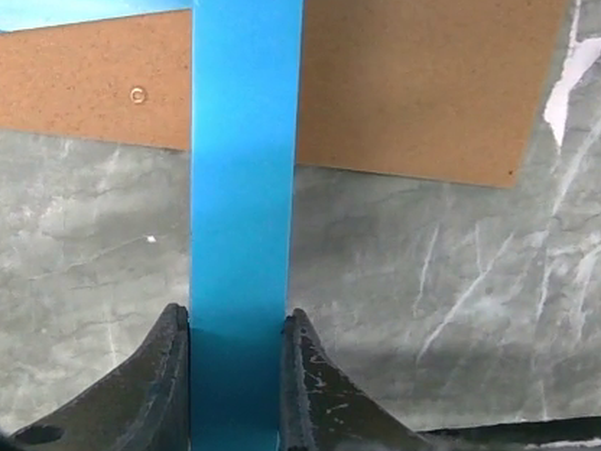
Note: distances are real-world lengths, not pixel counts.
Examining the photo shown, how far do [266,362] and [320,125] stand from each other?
89 millimetres

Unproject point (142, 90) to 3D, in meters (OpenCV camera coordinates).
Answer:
(-0.043, -0.036, 0.168)

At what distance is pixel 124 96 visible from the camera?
6.63 inches

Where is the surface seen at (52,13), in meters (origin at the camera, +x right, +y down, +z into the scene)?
(-0.064, -0.055, 0.159)

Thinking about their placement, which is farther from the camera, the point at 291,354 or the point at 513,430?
the point at 513,430

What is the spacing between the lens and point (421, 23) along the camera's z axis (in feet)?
0.558

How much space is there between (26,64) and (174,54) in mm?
39

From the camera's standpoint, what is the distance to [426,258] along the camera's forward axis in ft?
0.657

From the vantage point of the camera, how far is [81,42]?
0.532 ft

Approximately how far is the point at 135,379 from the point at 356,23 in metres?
0.114

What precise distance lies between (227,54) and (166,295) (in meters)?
0.102

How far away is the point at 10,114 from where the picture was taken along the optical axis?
16.7cm

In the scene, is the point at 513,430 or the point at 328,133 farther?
the point at 513,430

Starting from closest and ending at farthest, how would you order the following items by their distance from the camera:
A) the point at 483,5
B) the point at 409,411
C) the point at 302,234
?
the point at 483,5 → the point at 302,234 → the point at 409,411

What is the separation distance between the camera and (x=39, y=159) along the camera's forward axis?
6.88 inches

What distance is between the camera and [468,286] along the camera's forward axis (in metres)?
0.206

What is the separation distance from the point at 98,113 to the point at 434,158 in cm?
9.6

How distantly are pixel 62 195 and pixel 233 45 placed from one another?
0.298 feet

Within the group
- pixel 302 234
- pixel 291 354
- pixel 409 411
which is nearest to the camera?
pixel 291 354

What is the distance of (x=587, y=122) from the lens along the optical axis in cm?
19.1

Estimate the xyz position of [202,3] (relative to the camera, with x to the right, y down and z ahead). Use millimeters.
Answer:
(-17, -39, 110)

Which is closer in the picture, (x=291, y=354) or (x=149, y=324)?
(x=291, y=354)

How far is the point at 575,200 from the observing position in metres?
0.199
